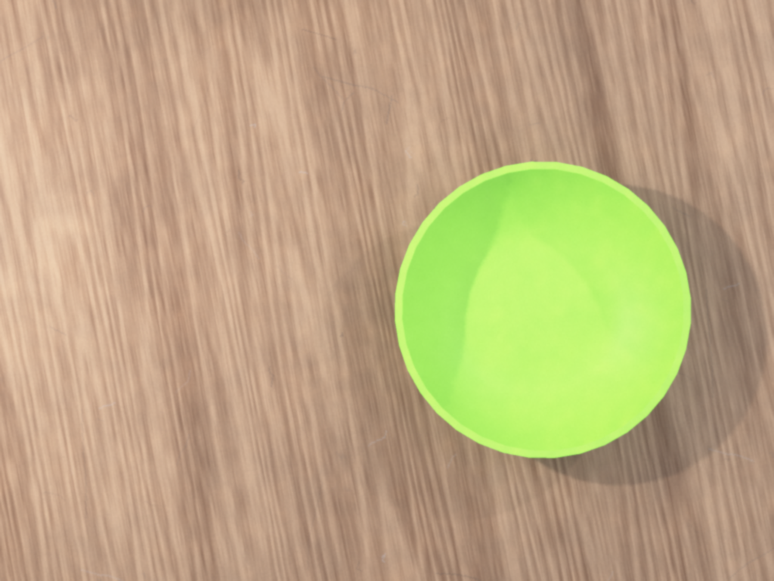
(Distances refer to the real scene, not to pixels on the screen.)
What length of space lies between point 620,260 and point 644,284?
0.59 inches

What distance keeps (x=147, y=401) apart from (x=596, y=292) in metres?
0.211

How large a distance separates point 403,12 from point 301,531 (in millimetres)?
243

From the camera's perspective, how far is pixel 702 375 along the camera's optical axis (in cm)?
47.6

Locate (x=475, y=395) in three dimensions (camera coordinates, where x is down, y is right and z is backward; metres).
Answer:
(0.047, 0.040, -0.463)

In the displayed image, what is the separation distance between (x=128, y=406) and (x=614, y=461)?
22.3cm

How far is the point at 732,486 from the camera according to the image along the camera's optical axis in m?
0.474

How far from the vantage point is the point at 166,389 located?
1.559ft

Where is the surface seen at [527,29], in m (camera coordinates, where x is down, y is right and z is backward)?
(-0.121, 0.065, -0.481)

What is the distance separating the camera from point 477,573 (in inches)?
18.59

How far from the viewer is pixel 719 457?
0.474m

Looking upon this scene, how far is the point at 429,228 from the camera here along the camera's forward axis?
0.449 metres

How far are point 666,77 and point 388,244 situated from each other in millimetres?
150

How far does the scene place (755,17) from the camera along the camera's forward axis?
481 millimetres

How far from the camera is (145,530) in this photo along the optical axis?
1.552 feet

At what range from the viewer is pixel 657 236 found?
450mm

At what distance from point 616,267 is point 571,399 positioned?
0.206 ft

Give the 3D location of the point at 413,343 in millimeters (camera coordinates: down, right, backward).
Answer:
(23, 12, -452)
